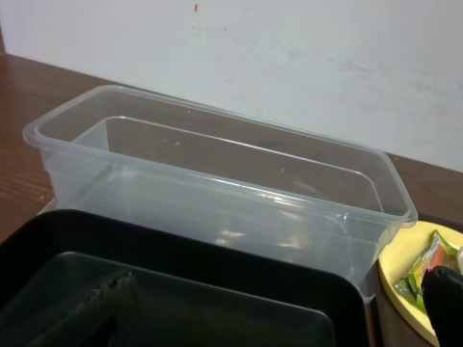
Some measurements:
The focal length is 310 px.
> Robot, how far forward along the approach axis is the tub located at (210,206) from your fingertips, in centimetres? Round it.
15
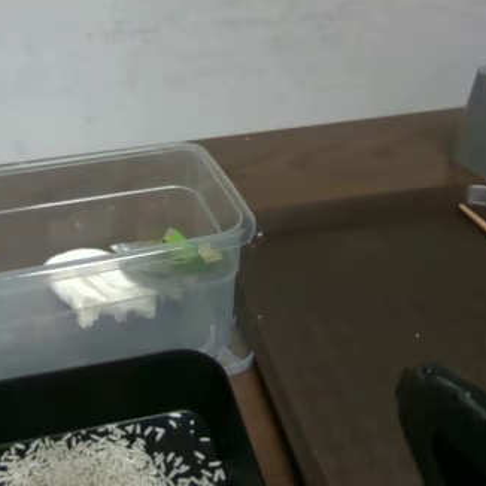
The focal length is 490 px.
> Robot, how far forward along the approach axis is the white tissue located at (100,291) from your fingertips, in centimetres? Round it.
14
